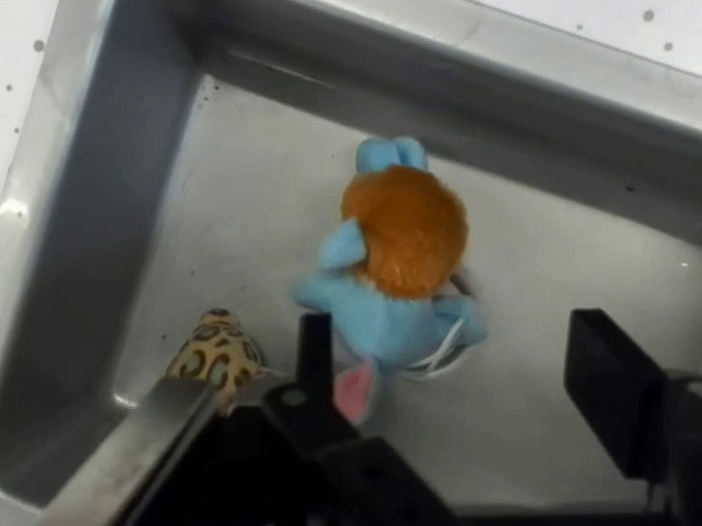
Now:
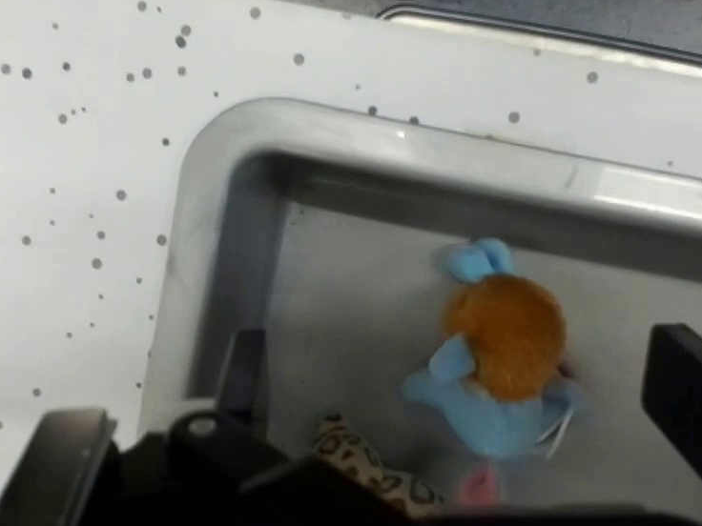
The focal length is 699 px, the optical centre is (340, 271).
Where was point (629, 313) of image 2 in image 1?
[541, 238]
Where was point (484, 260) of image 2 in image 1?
[393, 154]
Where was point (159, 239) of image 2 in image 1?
[36, 45]
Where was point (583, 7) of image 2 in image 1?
hidden
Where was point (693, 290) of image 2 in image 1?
[608, 221]
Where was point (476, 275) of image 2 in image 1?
[381, 165]
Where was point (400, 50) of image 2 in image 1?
out of view
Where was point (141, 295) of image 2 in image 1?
[9, 105]
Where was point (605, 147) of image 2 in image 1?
[515, 1]
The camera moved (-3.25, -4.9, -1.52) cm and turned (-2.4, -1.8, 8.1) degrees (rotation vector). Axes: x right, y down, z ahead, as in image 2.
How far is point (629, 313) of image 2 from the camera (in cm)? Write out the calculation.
Same point in image 1: (541, 238)
Lens distortion: small
Corrected for the turn = (541, 238) rotated by (2.4, 1.8, -8.1) degrees = (557, 178)
Shift in y = 178 − 313 = -135 px
Pixels from centre = 178 − 271 = -93 px
Depth = (focal length × move down − pixels from centre × move ahead) ÷ shift = (699 × (-4.9) − (-93) × (-1.52)) ÷ (-135) = (-3425.1 − 141.36) ÷ (-135) = -3566.46 ÷ (-135) = 26.4 cm
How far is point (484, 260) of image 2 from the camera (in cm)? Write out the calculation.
Same point in image 1: (393, 154)
Lens distortion: small
Corrected for the turn = (393, 154) rotated by (2.4, 1.8, -8.1) degrees = (396, 115)
Shift in y = 115 − 260 = -145 px
Pixels from centre = 115 − 271 = -156 px
Depth = (focal length × move down − pixels from centre × move ahead) ÷ shift = (699 × (-4.9) − (-156) × (-1.52)) ÷ (-145) = (-3425.1 − 237.12) ÷ (-145) = -3662.22 ÷ (-145) = 25.3 cm
